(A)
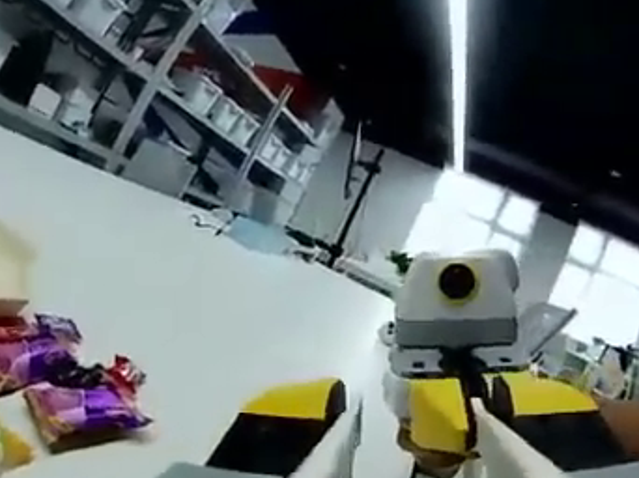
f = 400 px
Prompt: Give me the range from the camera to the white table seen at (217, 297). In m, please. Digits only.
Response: 0.627

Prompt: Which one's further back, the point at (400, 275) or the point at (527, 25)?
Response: point at (400, 275)

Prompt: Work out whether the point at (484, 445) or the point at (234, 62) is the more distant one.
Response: point at (234, 62)

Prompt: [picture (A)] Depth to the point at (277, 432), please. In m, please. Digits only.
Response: 0.085

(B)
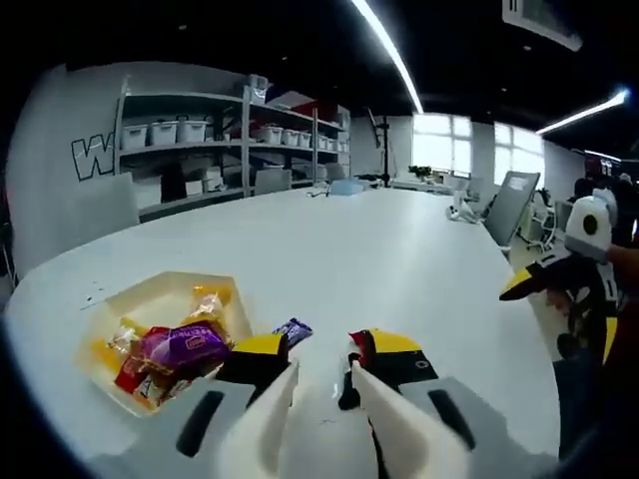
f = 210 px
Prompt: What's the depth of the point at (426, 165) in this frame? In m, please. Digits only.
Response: 4.674

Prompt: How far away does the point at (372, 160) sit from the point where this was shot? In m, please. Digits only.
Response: 4.916

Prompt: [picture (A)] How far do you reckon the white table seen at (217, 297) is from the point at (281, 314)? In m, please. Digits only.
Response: 0.138

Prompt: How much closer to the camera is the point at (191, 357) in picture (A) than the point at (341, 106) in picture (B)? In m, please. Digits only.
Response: 3.910

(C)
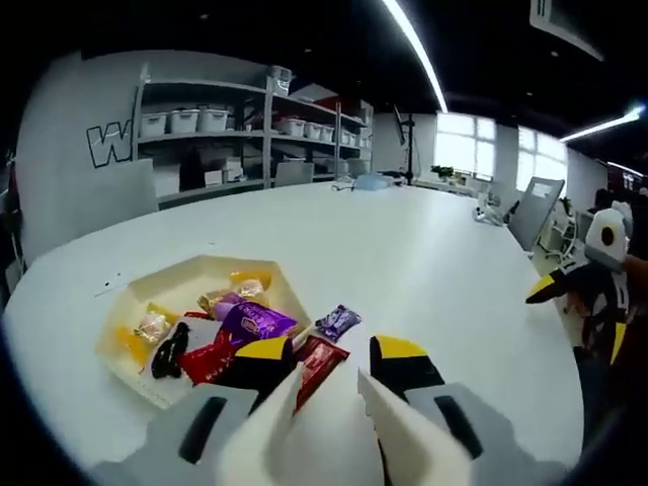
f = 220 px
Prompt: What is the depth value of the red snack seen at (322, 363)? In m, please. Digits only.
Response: 0.136

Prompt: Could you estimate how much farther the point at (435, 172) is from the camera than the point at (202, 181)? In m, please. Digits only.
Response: 1.154

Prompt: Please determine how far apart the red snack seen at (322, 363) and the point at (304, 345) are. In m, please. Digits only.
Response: 0.022

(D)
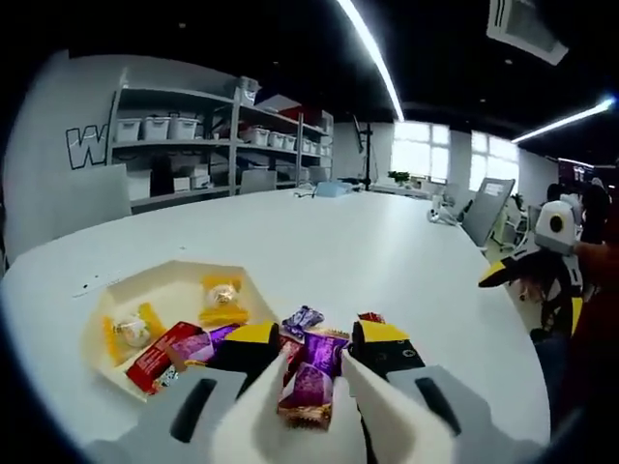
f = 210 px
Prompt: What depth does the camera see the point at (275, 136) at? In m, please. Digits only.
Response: 2.742

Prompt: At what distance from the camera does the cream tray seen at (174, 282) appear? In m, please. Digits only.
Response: 0.219

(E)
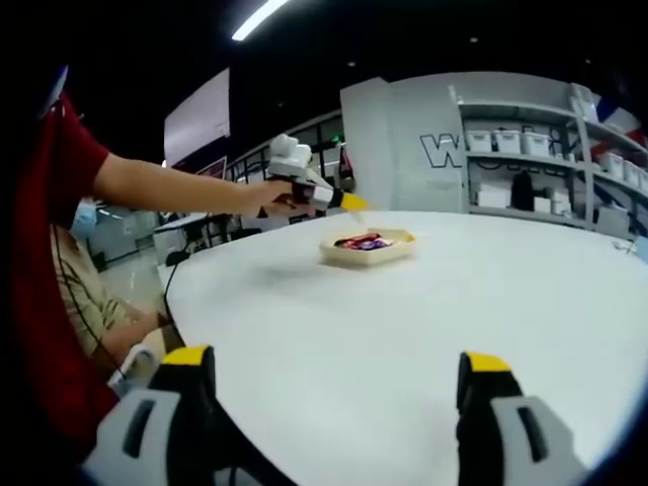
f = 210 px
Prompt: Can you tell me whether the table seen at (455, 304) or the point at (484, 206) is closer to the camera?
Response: table seen at (455, 304)

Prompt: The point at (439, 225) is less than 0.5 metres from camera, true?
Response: No.

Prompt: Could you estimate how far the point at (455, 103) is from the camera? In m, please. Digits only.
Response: 1.398

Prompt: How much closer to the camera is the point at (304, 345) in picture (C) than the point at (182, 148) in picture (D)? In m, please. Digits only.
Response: 1.691

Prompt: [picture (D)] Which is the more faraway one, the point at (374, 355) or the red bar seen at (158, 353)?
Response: red bar seen at (158, 353)

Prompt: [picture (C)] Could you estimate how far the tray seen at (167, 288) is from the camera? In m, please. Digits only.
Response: 0.201

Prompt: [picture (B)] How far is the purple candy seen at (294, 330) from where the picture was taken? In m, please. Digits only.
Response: 0.182

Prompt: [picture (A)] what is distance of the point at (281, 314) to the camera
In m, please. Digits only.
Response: 0.718

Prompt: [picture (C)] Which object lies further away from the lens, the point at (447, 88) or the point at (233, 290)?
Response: point at (447, 88)

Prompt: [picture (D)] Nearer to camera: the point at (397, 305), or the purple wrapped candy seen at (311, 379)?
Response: purple wrapped candy seen at (311, 379)

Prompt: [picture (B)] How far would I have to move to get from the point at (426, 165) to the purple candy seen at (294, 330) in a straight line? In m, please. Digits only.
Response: 5.582

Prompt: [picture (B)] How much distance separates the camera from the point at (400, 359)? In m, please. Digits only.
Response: 0.069

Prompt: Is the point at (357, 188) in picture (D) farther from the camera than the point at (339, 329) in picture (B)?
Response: Yes.

